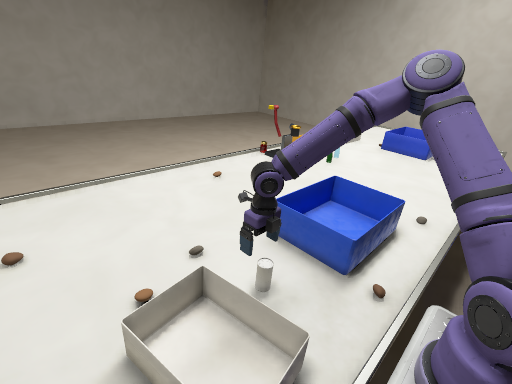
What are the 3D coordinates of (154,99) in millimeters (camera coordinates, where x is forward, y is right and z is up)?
(6656, -2465, 2247)

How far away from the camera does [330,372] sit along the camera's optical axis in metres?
0.683

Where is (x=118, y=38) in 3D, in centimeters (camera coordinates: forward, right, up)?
(567.3, -284.6, 317.8)

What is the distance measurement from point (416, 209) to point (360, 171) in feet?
1.966

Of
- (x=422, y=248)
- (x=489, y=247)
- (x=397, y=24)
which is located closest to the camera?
(x=489, y=247)

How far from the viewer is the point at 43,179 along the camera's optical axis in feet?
10.617

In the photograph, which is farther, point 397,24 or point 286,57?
point 286,57

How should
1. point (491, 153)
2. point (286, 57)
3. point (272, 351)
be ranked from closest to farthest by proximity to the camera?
point (491, 153)
point (272, 351)
point (286, 57)

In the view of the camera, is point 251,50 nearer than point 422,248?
No

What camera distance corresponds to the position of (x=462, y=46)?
522.4cm

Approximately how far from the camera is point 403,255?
1.161 m

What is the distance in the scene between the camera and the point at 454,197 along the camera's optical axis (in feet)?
1.599

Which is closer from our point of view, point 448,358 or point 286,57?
point 448,358

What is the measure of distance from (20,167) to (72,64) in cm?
285.9

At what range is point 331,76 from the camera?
7.185 metres

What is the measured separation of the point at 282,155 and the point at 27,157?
4.539 meters

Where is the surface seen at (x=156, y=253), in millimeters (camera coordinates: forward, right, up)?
(1031, -374, -231)

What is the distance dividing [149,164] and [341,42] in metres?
5.682

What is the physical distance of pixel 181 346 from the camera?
70.6 cm

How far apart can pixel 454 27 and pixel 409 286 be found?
6.378 meters

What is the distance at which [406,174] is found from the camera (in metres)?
2.143

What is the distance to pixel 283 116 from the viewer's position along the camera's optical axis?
8.598 m

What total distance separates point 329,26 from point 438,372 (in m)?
7.989
